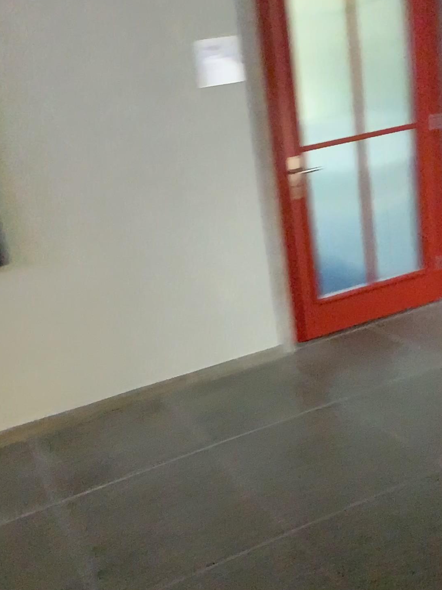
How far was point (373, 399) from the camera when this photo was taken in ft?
9.98

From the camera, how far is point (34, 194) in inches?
117

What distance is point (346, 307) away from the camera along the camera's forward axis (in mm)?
3946

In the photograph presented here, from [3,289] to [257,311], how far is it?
136cm

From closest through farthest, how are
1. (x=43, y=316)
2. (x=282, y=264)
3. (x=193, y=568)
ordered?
(x=193, y=568) → (x=43, y=316) → (x=282, y=264)

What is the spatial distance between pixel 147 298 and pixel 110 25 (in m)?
1.30

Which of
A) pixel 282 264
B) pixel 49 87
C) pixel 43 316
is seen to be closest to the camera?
pixel 49 87

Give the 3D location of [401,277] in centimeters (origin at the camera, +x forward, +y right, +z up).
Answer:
(415, 115, 11)

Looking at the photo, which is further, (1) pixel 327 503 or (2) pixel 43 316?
(2) pixel 43 316

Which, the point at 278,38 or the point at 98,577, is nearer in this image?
the point at 98,577

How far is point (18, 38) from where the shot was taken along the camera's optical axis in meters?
2.82

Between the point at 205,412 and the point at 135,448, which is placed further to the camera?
the point at 205,412

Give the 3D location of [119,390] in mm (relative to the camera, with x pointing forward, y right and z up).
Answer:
(3362, -525, -496)

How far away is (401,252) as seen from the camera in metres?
4.28

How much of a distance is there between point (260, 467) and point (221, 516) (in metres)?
0.33

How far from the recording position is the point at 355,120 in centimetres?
369

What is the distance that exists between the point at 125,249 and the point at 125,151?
47cm

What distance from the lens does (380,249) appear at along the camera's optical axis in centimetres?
424

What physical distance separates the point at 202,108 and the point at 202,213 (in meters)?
0.52

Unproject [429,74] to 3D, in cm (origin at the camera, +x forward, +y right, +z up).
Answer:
(379, 121, 128)

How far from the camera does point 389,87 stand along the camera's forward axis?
380 cm

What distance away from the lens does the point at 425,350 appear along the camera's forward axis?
3477 millimetres

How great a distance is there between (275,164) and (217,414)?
1340 millimetres
